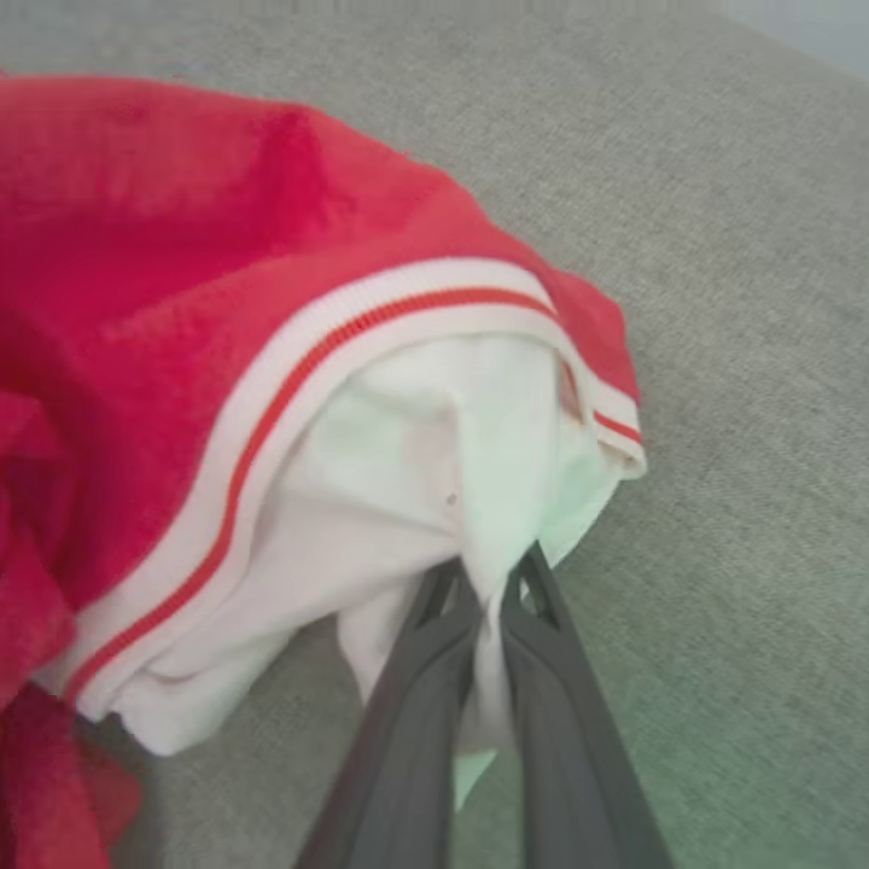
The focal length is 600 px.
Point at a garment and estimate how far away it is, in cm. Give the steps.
Position in the image: (157, 375)
Endpoints: (176, 86), (176, 750)
Size in the image = 750 − 86 = 664 px
Physical size ≈ 11.1 cm
Depth = focal length × physical size ÷ size in the image = 600 × 11.1 ÷ 664 = 10.0 cm
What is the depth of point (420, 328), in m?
0.08
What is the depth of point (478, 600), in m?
0.08
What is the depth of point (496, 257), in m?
0.09
